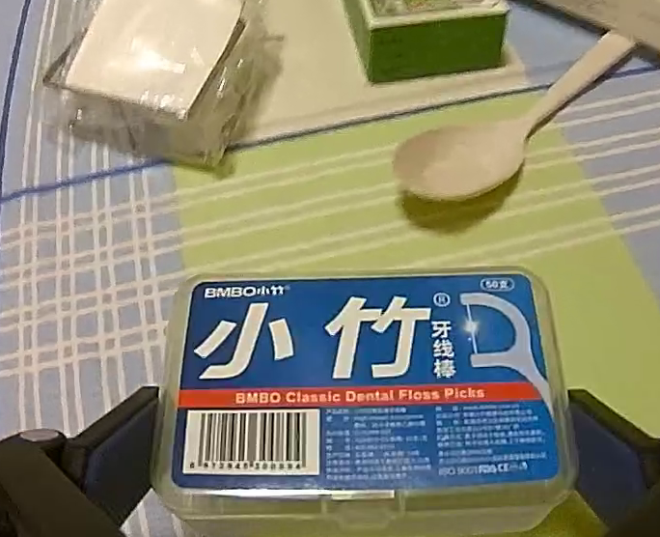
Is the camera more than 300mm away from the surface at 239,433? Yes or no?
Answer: No
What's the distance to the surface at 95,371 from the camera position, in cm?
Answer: 21.8
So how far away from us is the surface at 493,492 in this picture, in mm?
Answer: 126
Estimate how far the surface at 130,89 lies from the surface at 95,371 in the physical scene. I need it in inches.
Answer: 3.9
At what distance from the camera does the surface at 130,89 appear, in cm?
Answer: 24.6
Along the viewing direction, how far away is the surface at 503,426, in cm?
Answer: 13.1
